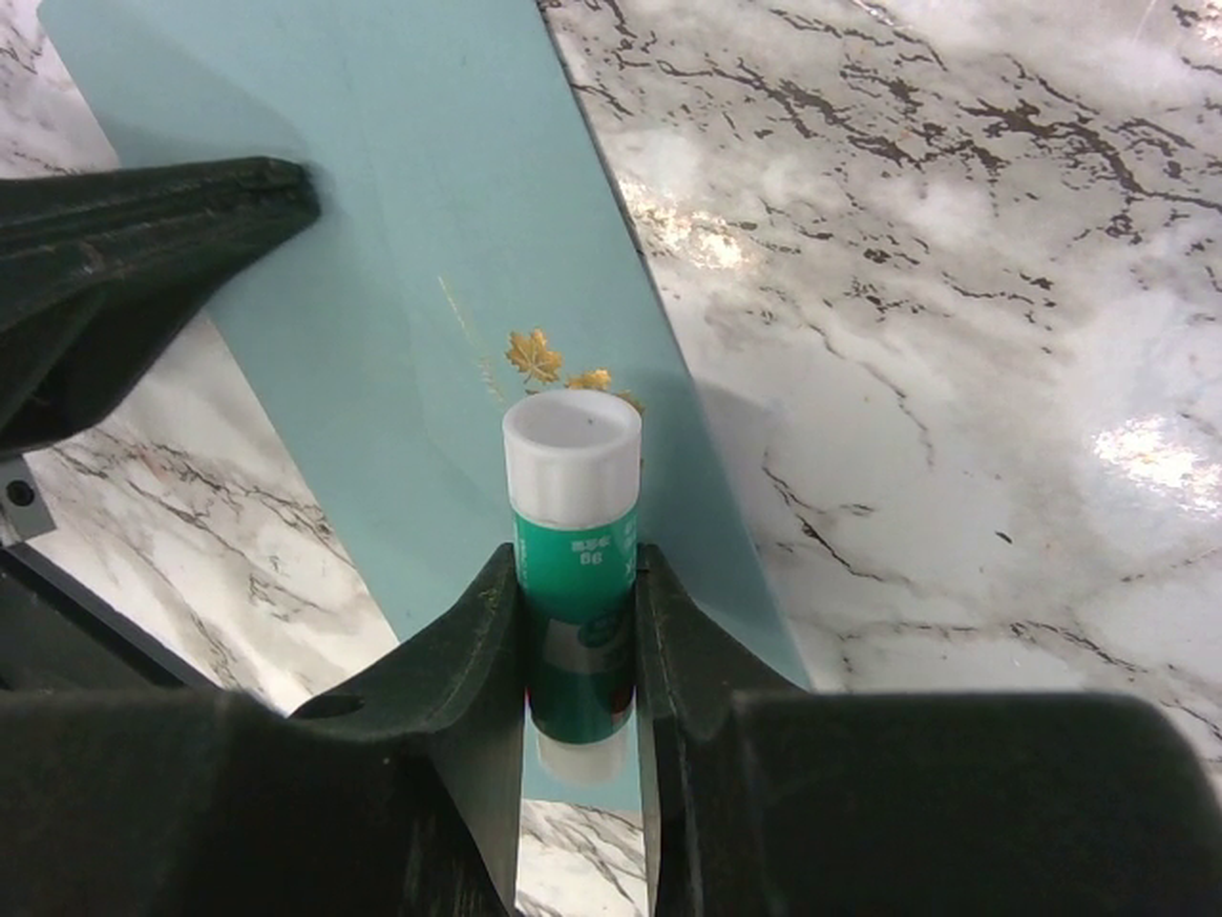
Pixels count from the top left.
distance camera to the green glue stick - 102 millimetres
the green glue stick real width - 17 millimetres
